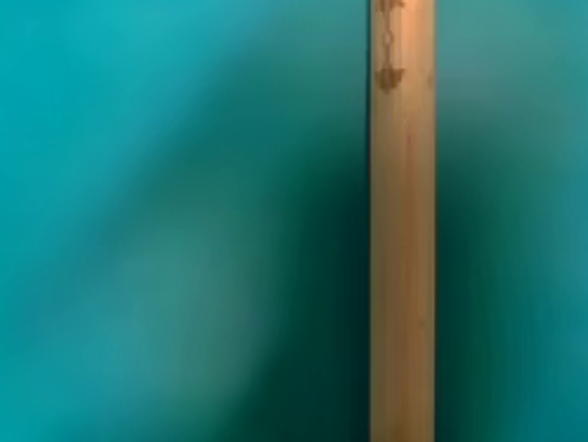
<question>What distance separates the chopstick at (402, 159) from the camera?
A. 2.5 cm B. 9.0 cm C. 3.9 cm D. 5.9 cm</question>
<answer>B</answer>
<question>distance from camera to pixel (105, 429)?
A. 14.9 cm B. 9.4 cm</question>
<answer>B</answer>
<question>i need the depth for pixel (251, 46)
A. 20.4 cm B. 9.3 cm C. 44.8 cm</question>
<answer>B</answer>
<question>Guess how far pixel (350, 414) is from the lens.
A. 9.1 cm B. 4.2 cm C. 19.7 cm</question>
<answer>A</answer>
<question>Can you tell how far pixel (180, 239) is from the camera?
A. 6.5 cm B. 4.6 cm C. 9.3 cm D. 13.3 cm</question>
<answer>C</answer>
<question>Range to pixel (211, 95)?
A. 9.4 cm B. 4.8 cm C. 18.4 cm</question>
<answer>A</answer>
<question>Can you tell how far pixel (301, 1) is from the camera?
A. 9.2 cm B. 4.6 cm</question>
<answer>A</answer>
